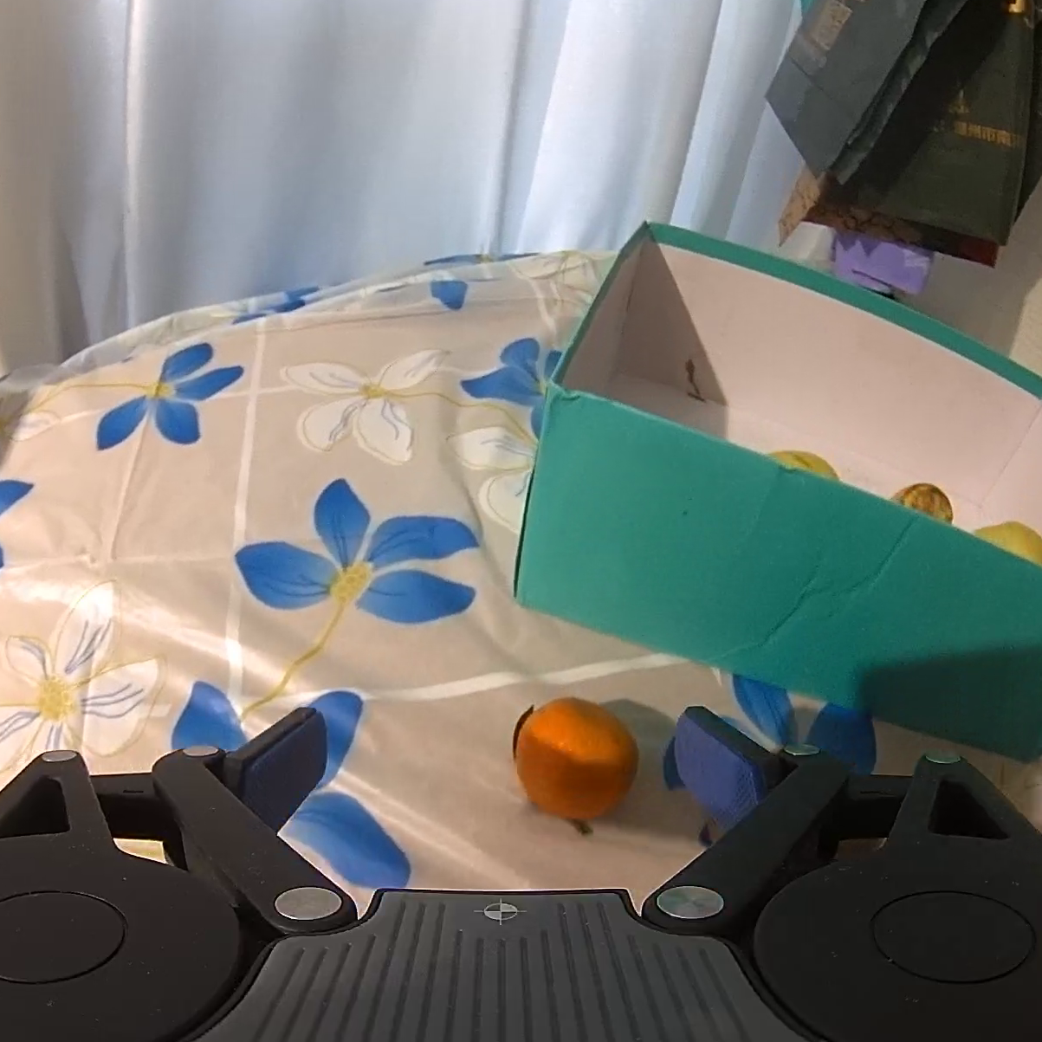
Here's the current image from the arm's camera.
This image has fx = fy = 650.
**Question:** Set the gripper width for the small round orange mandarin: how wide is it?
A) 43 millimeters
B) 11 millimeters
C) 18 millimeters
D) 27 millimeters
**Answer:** A

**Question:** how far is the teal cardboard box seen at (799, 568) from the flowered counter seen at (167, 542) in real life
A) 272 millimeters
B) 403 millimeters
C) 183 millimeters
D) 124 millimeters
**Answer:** A

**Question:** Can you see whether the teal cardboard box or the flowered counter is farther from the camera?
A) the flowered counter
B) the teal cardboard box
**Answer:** A

